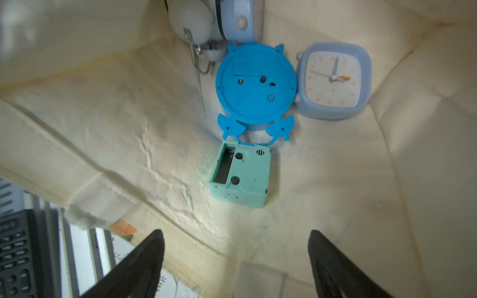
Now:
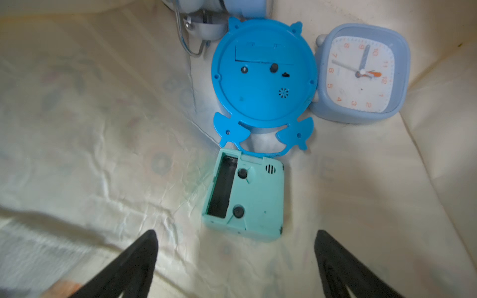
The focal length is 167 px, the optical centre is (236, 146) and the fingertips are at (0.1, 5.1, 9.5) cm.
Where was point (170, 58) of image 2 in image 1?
[185, 78]
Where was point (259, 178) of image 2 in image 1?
[251, 158]
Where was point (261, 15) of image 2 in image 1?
[252, 41]
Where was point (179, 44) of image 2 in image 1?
[192, 66]
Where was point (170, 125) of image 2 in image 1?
[186, 125]
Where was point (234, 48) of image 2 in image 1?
[232, 66]
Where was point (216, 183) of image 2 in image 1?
[220, 164]
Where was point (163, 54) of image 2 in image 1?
[180, 75]
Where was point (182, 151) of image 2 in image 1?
[196, 143]
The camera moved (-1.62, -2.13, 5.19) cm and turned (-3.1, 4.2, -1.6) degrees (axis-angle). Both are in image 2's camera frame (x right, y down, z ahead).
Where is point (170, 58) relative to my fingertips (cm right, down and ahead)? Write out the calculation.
Same point in image 1: (185, 78)
Lens distortion: small
Without the rotation = (185, 78) rotated by (3.1, -4.2, 1.6) degrees = (172, 64)
Disparity in y = 64 - 58 = 6 px, too small to triangulate
Estimated depth ≈ 19.4 cm
Right of the camera ≈ -7.7 cm
Down from the camera ≈ -9.5 cm
Offset = (right, down, depth) - fingertips = (-7.7, -9.5, 19.4) - (0.1, 5.1, 9.5) = (-7.8, -14.6, 9.9) cm
Would the fingertips close on that exact spot? no
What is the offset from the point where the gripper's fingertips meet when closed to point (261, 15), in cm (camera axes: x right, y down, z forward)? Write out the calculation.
Same point in image 1: (252, 41)
Lens distortion: small
Without the rotation = (252, 41) rotated by (3.1, -4.2, 1.6) degrees = (243, 29)
Disparity in x = 243 - 261 = -18 px
Pixels from centre = 243 - 236 = 7 px
Depth = (focal length · move right - pixels from centre · move ahead) / disparity = (167 · (-1.62) - 7 · 5.19) / (-18) = (-270.54 - 36.33) / (-18) = -306.87 / (-18) = 17.0 cm
Right of the camera ≈ 2.6 cm
Down from the camera ≈ -12.4 cm
Offset = (right, down, depth) - fingertips = (2.6, -12.4, 17.0) - (0.1, 5.1, 9.5) = (2.5, -17.5, 7.5) cm
Would the fingertips close on that exact spot? no
